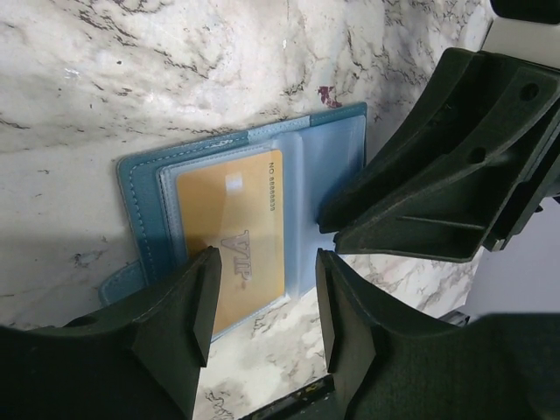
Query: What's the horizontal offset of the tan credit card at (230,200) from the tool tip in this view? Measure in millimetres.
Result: 17 mm left
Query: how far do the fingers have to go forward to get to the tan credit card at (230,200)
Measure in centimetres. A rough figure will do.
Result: around 2 cm
